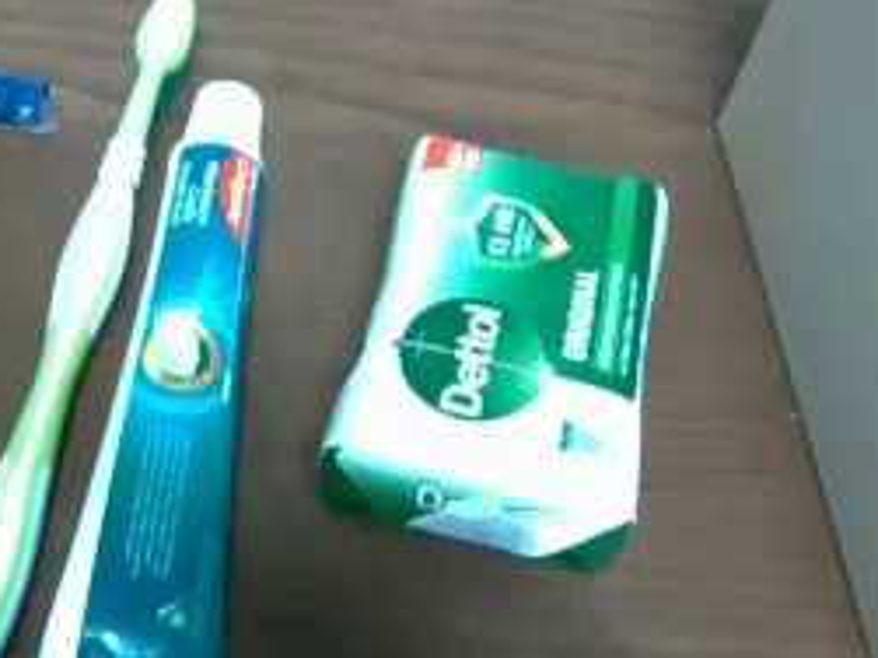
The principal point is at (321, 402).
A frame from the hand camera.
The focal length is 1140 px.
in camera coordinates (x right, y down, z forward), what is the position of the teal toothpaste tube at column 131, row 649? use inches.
(-1.3, 1.7, 7.8)
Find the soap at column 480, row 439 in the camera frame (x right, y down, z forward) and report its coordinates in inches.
(1.1, 0.3, 8.0)
